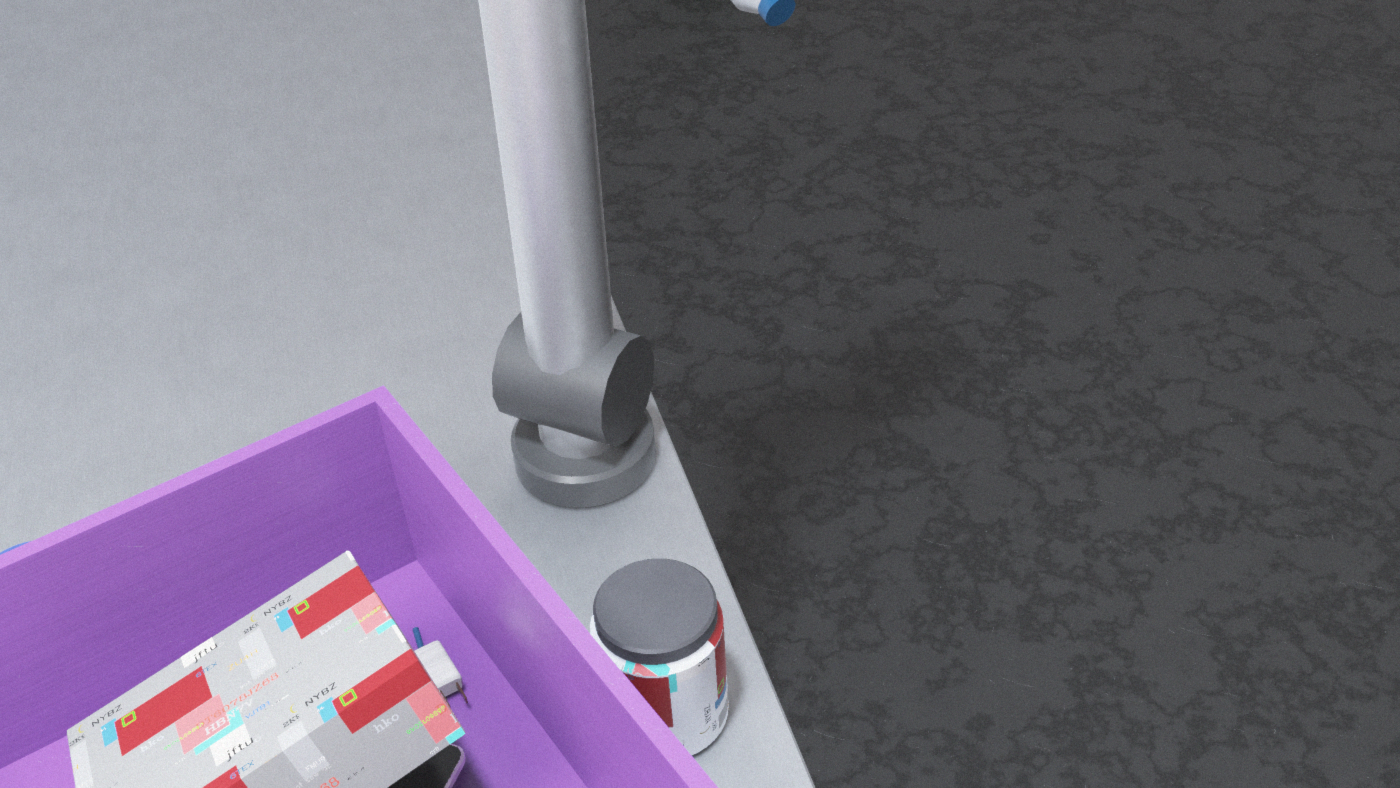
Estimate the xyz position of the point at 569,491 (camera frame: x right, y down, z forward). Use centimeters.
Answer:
(-10.5, 7.8, 116.0)

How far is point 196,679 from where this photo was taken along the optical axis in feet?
2.899

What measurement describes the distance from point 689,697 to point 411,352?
1.733 feet

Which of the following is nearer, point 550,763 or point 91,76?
point 550,763

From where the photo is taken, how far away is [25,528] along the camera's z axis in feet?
3.904

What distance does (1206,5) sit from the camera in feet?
11.581

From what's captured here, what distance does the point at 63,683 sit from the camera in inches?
39.40

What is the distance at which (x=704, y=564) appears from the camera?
112.4 cm

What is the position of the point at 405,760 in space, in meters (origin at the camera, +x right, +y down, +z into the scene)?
(-0.168, 0.209, 0.825)

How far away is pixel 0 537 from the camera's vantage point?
3.883ft

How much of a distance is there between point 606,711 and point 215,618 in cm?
35.6

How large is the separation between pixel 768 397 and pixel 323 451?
1547 mm

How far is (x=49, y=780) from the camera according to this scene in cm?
99.9

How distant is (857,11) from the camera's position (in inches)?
141.54

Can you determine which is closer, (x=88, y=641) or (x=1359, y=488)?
(x=88, y=641)

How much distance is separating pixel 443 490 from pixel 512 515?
0.691 feet

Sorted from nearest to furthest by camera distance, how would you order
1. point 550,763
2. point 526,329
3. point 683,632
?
point 683,632 < point 550,763 < point 526,329

